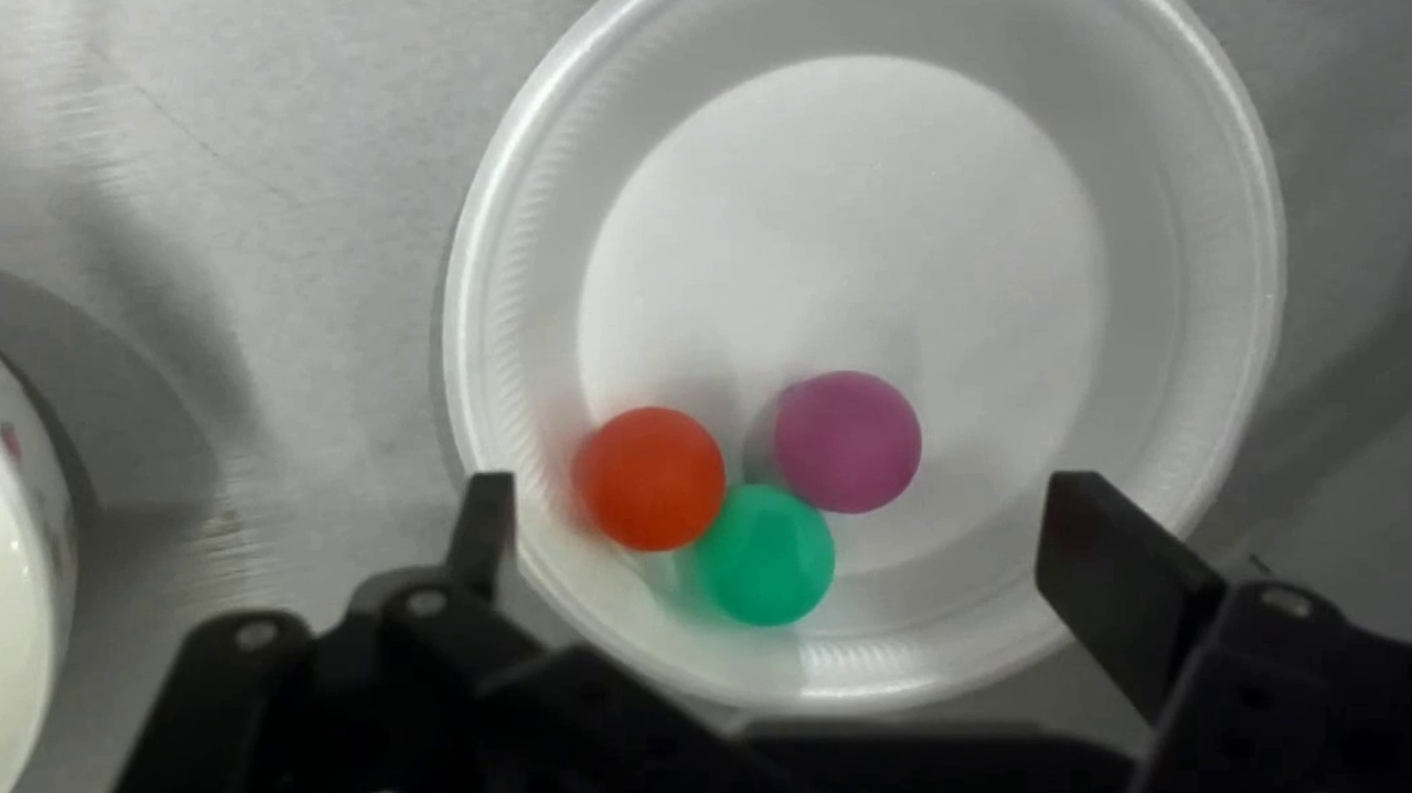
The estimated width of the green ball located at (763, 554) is 0.035 metres.
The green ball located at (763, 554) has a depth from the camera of 0.256 metres.
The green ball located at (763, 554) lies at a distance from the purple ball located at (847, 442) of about 0.037 metres.
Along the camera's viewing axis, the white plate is 0.273 metres out.
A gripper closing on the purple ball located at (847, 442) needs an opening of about 0.039 metres.
